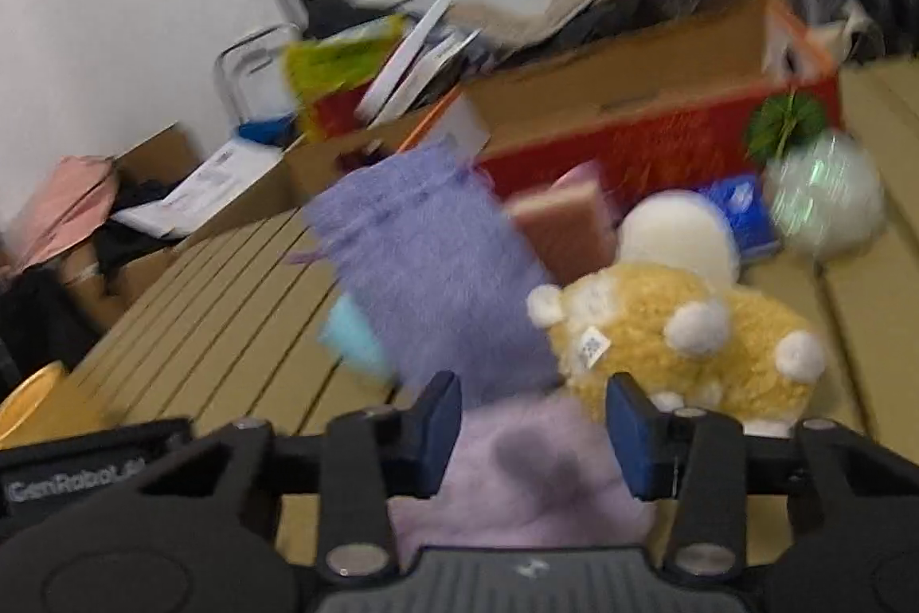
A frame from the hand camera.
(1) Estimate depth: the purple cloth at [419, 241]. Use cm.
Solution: 28.3 cm
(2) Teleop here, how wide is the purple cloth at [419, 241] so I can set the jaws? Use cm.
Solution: 8.5 cm
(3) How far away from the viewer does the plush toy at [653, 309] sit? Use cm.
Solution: 19.7 cm
